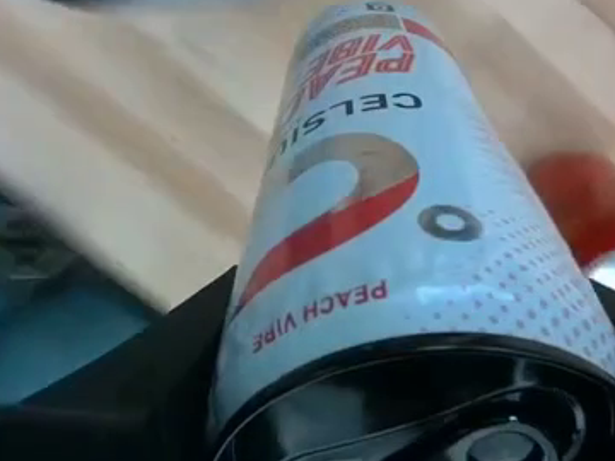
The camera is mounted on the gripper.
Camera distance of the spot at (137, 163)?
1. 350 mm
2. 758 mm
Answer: 1
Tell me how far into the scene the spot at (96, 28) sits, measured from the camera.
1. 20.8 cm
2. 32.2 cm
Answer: 2
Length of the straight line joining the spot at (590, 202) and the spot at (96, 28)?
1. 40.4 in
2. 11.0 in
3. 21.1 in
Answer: 2
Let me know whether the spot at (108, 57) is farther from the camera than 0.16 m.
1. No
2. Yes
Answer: 2
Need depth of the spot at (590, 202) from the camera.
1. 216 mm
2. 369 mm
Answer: 1
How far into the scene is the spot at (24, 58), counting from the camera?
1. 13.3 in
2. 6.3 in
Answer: 1
